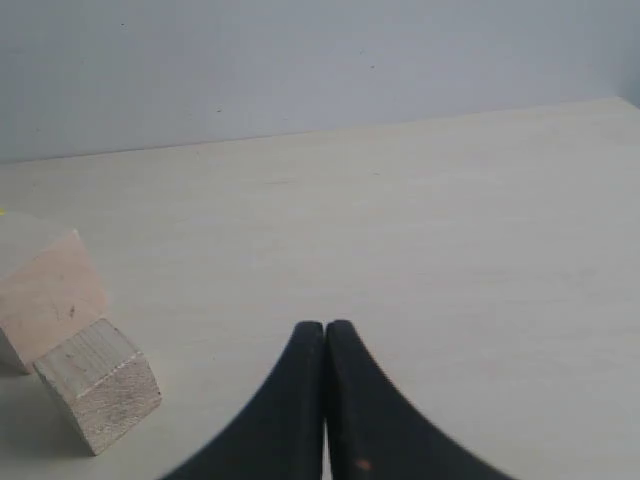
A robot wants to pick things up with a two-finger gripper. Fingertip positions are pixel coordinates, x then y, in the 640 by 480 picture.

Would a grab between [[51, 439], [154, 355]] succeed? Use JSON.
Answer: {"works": true}

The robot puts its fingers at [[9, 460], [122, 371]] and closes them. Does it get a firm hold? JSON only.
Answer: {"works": false, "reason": "finger_hits_object"}

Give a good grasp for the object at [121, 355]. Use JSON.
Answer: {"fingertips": [[39, 434], [155, 347]]}

